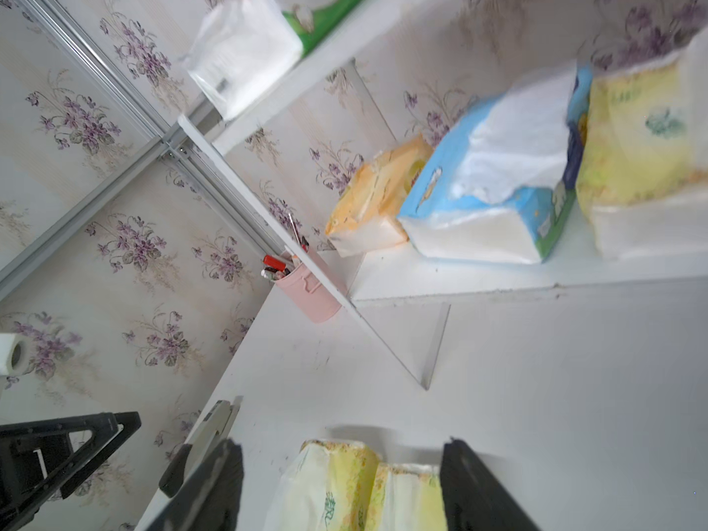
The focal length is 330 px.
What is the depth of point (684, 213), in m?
0.16
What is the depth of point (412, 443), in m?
0.36
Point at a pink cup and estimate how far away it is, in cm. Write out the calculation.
Location: (300, 284)
Edges: (289, 274), (329, 318)
Span in the image = sqrt((329 - 289)^2 + (318 - 274)^2) = 59 px
True span: about 10.7 cm
Depth = focal length * true span / span in the image = 330 * 10.7 / 59 = 59.8 cm
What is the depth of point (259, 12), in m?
0.17
